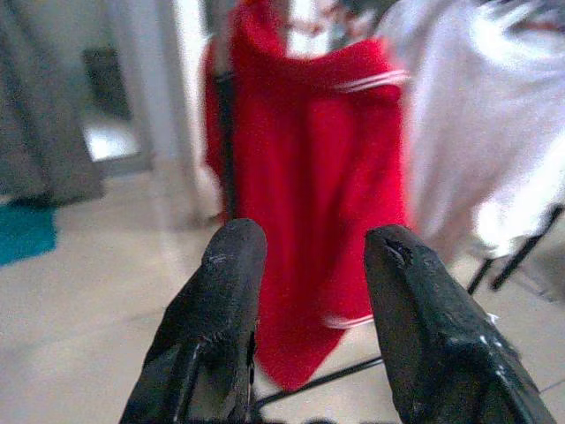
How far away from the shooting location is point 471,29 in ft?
1.695

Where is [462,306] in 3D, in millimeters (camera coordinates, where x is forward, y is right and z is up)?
(62, 31, -16)

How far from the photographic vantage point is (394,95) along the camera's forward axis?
1.026 ft

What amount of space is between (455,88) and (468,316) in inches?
22.65

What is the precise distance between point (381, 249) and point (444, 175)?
565 millimetres

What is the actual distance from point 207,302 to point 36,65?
3.876 feet

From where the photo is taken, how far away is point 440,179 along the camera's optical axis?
598 mm

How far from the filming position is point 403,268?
2.84 inches

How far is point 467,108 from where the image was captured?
0.532 metres

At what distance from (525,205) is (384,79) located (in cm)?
30.4

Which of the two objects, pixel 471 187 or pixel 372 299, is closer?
pixel 372 299

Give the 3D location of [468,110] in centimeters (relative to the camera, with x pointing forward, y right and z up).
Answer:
(53.1, 27.0, 14.9)

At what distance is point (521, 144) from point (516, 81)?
3.32 inches

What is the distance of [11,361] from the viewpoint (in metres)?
0.867

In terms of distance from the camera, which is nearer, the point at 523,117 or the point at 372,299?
the point at 372,299

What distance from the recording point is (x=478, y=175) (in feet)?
1.745

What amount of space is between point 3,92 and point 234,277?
3.918 feet

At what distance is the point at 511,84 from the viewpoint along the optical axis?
480mm

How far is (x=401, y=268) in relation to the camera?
0.073m

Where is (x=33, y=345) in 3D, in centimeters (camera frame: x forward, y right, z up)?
(89.2, -63.2, -33.6)
